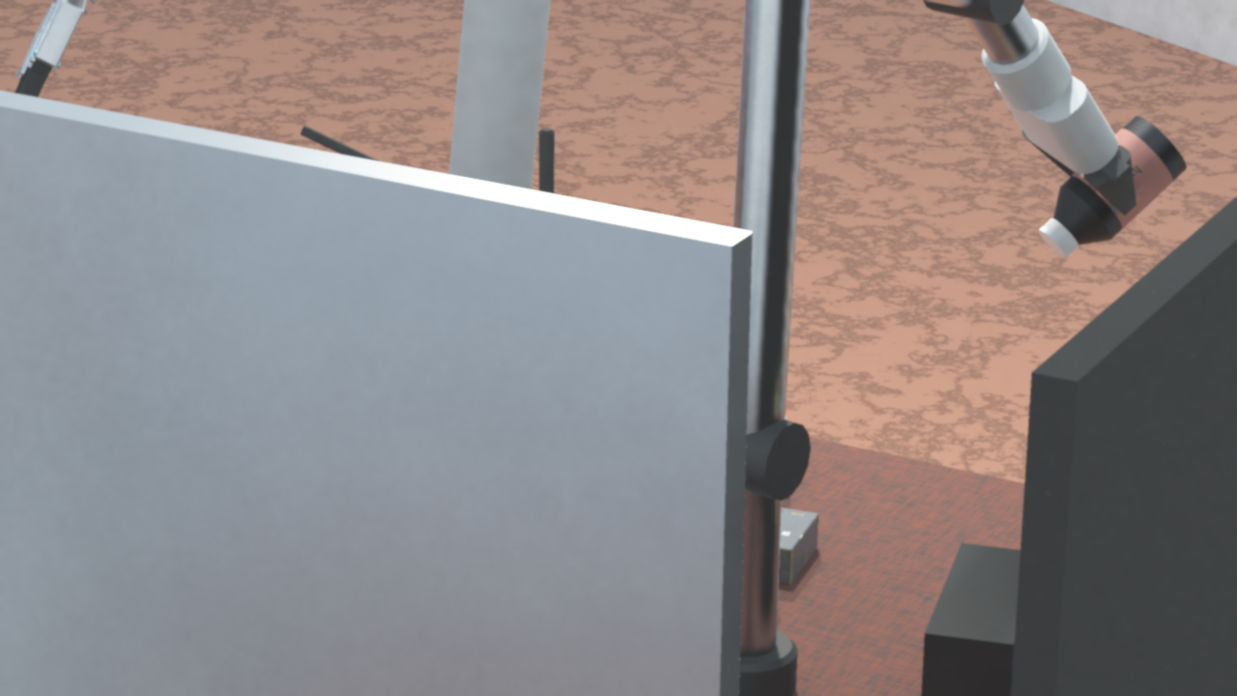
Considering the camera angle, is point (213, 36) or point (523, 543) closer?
point (523, 543)

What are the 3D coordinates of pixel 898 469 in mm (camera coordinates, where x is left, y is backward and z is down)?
(-222, -2664, 96)

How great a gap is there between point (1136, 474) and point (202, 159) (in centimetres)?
44.8

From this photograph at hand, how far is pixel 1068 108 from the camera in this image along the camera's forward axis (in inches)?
96.47

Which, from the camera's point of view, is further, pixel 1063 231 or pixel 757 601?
pixel 1063 231

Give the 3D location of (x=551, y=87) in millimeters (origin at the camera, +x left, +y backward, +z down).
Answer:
(123, -6127, -476)

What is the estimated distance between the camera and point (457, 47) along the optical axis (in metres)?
6.358

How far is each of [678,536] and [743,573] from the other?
30.54 inches

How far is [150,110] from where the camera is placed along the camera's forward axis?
19.564 feet

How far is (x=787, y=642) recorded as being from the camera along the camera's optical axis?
2.296 metres

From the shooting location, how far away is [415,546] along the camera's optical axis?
155.4 centimetres

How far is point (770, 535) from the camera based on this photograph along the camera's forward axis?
224.6cm

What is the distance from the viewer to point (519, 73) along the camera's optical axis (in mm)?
2504

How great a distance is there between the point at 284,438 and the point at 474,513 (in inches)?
4.10

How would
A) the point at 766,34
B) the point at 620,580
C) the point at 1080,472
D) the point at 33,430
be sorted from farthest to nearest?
the point at 766,34
the point at 33,430
the point at 620,580
the point at 1080,472

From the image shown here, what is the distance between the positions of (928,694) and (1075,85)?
20.23 inches

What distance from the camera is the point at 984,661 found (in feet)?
7.140
